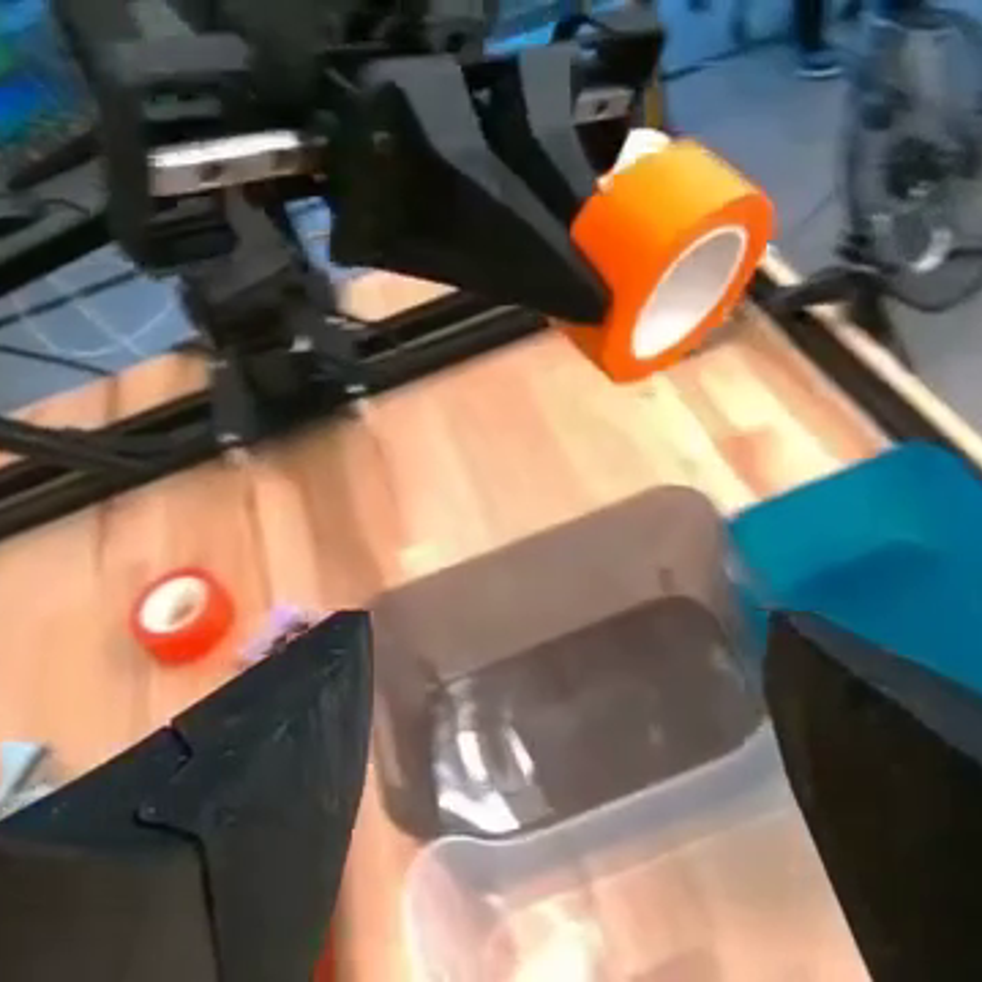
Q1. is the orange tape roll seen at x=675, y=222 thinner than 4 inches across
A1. Yes

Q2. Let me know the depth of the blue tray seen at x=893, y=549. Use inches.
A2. About 19.3 inches

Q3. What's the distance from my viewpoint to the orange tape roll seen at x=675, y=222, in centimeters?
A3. About 20.5 centimeters

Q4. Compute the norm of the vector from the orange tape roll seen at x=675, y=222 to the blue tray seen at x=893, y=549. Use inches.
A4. About 13.8 inches

